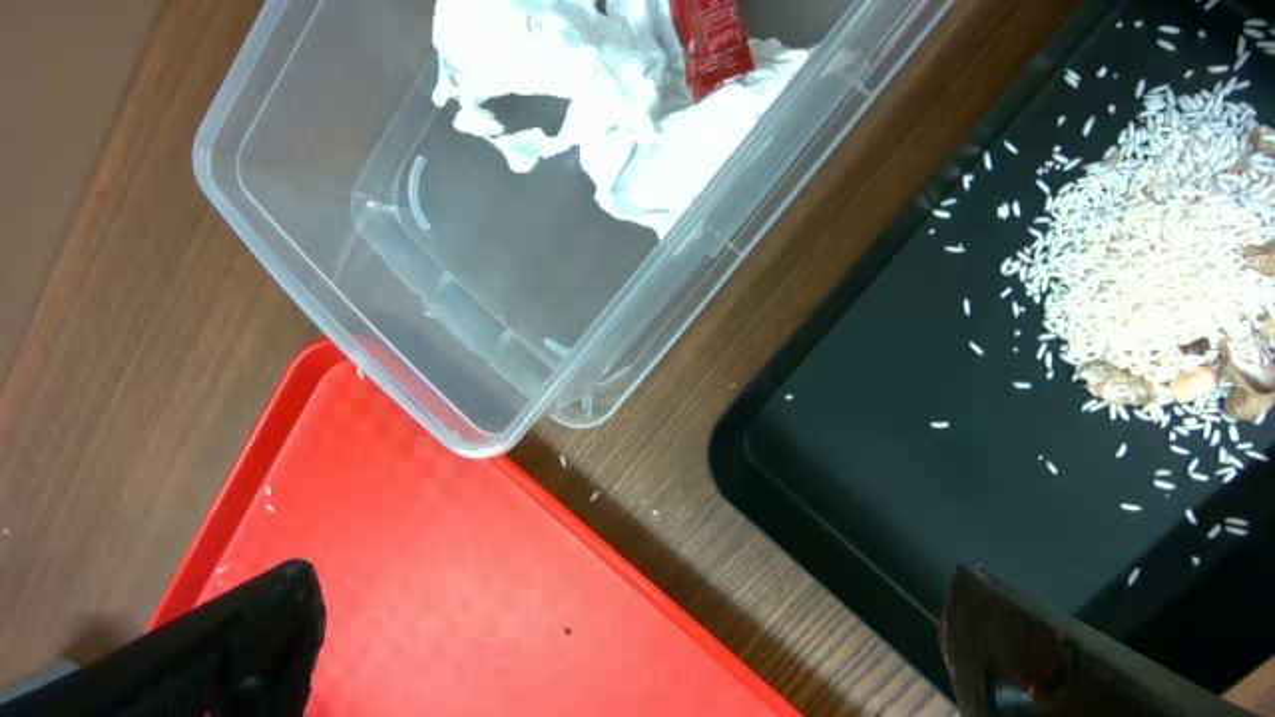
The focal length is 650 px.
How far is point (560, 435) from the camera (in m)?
0.327
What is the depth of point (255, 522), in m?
0.392
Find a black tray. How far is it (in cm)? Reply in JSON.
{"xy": [891, 498], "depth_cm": 27.9}
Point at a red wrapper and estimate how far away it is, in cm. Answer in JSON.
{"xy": [728, 36], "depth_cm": 25.2}
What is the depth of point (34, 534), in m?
0.464
